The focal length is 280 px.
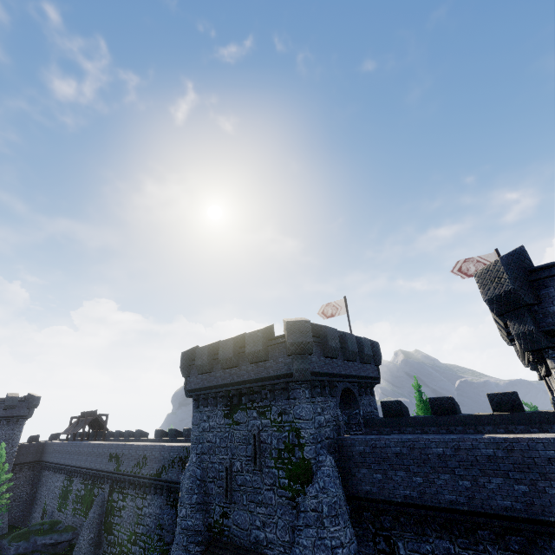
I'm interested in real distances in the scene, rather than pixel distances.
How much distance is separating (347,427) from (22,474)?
53.4 meters

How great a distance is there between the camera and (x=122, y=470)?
28.0m

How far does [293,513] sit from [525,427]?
11921 millimetres

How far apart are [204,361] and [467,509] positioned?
1534 cm

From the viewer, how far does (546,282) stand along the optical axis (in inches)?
367

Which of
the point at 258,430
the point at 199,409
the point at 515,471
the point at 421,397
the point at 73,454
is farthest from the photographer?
the point at 73,454

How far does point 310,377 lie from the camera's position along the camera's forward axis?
47.9 feet

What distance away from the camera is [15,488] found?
41312 millimetres

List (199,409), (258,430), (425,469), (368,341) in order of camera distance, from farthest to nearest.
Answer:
(368,341), (199,409), (258,430), (425,469)

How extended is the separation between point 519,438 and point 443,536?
5.33 metres

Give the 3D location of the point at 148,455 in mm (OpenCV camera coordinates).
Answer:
(-12044, 16667, 25953)

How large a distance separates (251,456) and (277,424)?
260 centimetres

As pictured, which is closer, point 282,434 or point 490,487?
point 490,487

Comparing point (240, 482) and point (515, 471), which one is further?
point (240, 482)

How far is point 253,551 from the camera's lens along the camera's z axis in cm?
1359

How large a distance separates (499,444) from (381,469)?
530 centimetres

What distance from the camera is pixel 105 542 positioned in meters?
27.2

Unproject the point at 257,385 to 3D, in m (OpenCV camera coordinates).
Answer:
(-1.13, 6.27, 16.11)

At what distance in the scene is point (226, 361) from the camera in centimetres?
1767

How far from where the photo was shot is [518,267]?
32.1ft

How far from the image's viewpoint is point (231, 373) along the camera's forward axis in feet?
57.9

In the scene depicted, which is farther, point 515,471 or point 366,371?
point 366,371

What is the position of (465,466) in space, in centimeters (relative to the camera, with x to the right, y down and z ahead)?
(795, 802, 1175)
